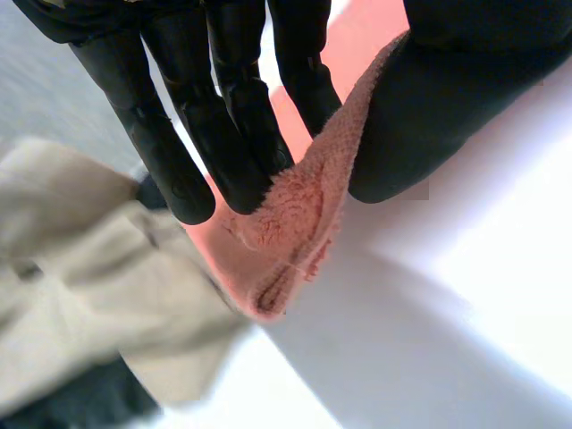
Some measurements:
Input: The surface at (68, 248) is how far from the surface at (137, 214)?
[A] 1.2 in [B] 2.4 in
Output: [B] 2.4 in
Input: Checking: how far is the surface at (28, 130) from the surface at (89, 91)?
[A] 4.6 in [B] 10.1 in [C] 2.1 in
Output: [A] 4.6 in
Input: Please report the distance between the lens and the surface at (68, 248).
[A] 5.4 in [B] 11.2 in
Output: [B] 11.2 in
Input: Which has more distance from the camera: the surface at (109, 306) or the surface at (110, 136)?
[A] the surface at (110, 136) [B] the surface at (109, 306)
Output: [A] the surface at (110, 136)
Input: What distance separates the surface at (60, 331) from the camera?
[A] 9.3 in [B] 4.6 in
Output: [A] 9.3 in
